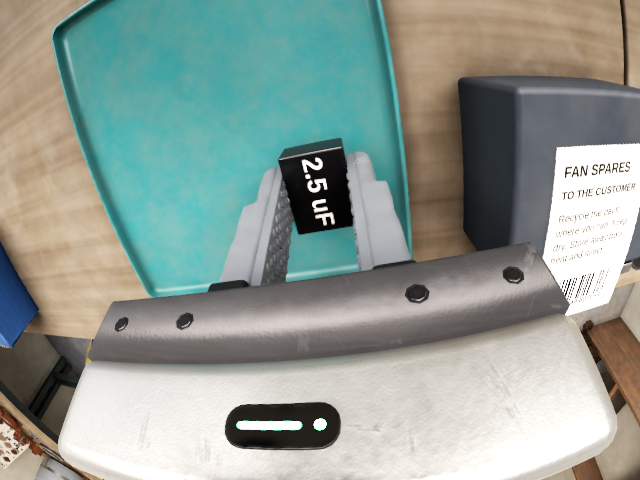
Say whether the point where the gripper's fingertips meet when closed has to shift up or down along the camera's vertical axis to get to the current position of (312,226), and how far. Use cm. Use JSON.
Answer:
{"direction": "down", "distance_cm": 2.3}

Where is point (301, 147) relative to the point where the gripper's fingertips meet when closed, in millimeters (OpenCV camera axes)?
(-8, -12, -9)

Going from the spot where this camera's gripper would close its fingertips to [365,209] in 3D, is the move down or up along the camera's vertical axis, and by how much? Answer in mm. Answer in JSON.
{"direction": "down", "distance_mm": 19}

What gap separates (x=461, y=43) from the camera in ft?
0.515

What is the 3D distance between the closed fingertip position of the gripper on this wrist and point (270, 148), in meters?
0.060

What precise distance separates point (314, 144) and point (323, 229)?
0.128ft

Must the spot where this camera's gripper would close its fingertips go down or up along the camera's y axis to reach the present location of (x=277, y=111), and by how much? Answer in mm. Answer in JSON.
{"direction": "up", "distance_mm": 48}

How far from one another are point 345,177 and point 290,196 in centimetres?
2.6

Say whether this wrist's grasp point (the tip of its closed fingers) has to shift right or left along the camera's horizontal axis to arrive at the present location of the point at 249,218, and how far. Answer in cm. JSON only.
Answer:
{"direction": "left", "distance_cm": 2.5}

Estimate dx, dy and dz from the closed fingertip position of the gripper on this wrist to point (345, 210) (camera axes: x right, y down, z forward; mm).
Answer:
(12, 16, -7)

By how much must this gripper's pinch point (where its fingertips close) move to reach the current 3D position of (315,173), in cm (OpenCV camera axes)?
(-0.2, 0.1, -1.5)

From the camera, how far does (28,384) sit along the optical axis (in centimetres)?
136.0

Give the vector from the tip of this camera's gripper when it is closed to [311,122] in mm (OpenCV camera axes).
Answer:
(-5, -41, 35)

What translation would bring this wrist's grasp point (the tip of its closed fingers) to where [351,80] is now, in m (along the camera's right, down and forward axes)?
(0.019, -0.063, 0.021)

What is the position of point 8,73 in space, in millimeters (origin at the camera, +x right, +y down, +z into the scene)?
(-273, -146, 158)

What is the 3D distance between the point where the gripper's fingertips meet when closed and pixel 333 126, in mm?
54

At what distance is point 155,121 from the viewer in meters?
0.185

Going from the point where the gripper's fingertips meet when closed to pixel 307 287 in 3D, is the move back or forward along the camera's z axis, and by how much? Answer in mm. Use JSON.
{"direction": "back", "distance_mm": 83}

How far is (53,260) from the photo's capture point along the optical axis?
25.6 cm

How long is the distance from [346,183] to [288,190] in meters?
0.025
